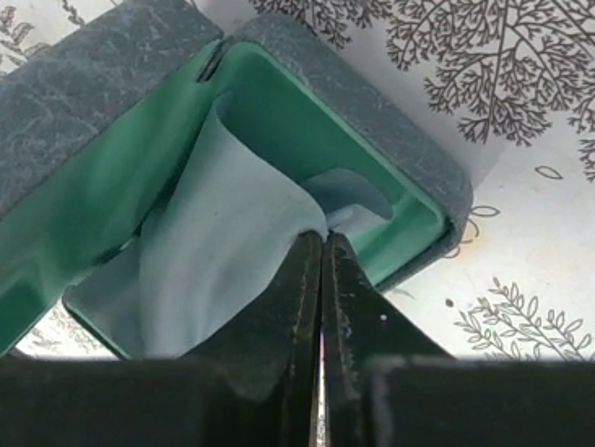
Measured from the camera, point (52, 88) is 0.097 m away.
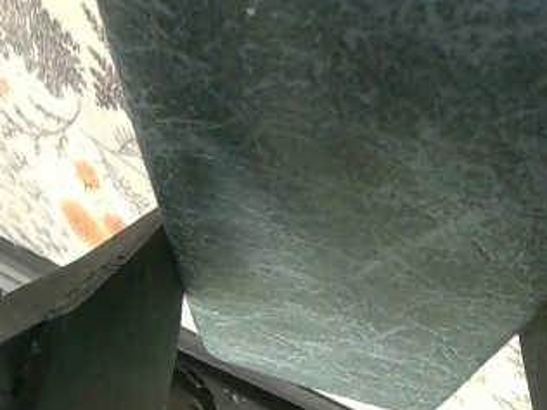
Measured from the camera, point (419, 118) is 0.069 m away.
